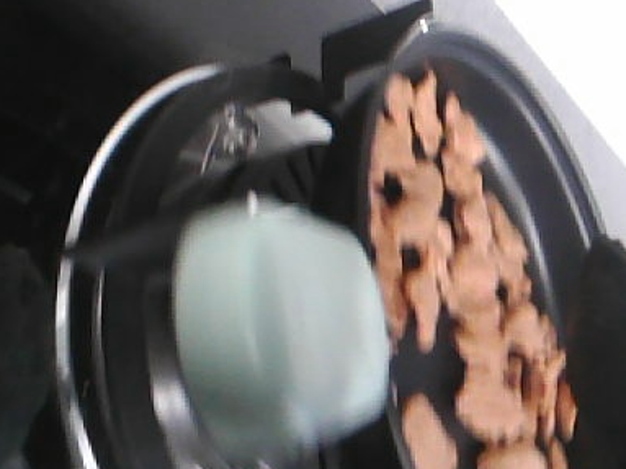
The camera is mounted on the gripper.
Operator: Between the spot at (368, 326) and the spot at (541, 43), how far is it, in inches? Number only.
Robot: 17.2
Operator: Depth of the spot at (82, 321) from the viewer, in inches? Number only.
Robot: 8.5
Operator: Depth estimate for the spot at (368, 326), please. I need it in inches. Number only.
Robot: 5.6
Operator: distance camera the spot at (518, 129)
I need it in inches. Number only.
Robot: 11.6
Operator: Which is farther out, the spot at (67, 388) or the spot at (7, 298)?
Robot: spot at (67, 388)
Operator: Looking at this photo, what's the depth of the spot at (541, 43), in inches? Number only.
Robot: 20.8
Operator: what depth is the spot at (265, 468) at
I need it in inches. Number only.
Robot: 9.5
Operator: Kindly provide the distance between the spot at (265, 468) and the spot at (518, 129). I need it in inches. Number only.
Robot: 5.8
